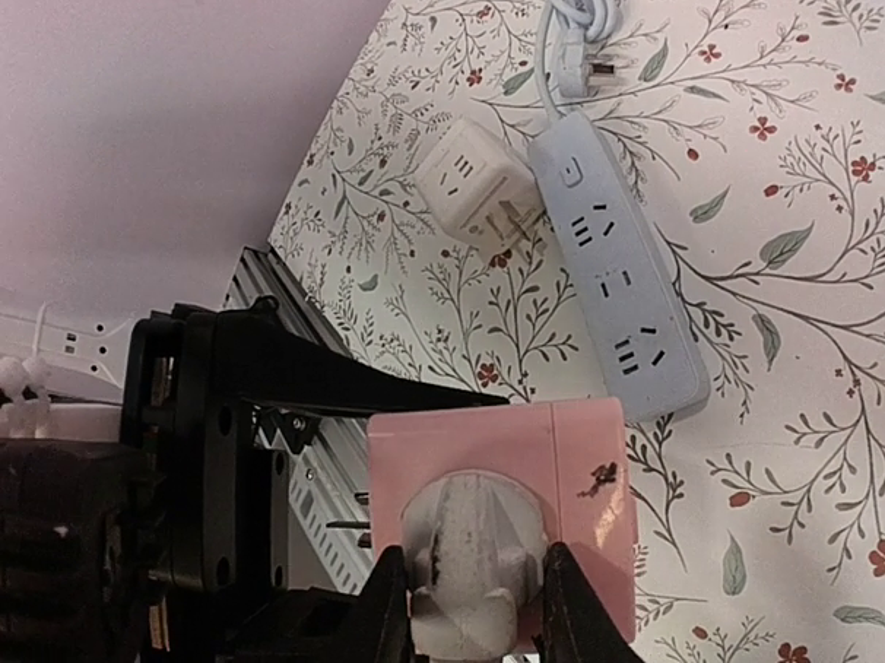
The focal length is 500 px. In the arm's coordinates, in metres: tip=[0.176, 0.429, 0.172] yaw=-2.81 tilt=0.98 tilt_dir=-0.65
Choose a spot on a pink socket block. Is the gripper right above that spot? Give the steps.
Pink socket block: pixel (552, 447)
Going straight down, the gripper lands at: (475, 567)
Offset right in the picture ≈ 0.011 m
Offset up in the picture ≈ 0.025 m
Picture right, in the arm's axes = (cos(yaw), sin(yaw)) = (cos(-2.81), sin(-2.81)) = (-0.946, -0.326)
Picture up, in the arm's axes = (-sin(yaw), cos(yaw)) = (0.326, -0.946)
Move = offset right × picture right + offset up × picture up = 0.011 × (-0.946, -0.326) + 0.025 × (0.326, -0.946) = (-0.002, -0.027) m
New position = tip + move = (0.176, 0.429) + (-0.002, -0.027) = (0.174, 0.402) m
Distance to move = √((-0.002)² + (-0.027)²) = 0.027 m
Lined up (within 0.02 m)? 0.027 ≥ 0.02, so no
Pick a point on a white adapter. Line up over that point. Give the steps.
White adapter: pixel (475, 184)
Going straight down, the gripper lands at: (475, 567)
Offset right in the picture ≈ -0.077 m
Offset up in the picture ≈ 0.172 m
Picture right, in the arm's axes = (cos(yaw), sin(yaw)) = (cos(-2.81), sin(-2.81)) = (-0.946, -0.326)
Picture up, in the arm's axes = (-sin(yaw), cos(yaw)) = (0.326, -0.946)
Move = offset right × picture right + offset up × picture up = -0.077 × (-0.946, -0.326) + 0.172 × (0.326, -0.946) = (0.129, -0.138) m
New position = tip + move = (0.176, 0.429) + (0.129, -0.138) = (0.305, 0.291) m
Distance to move = √(0.129² + (-0.138)²) = 0.189 m
Lined up before the move (within 0.02 m)? 0.189 ≥ 0.02, so no
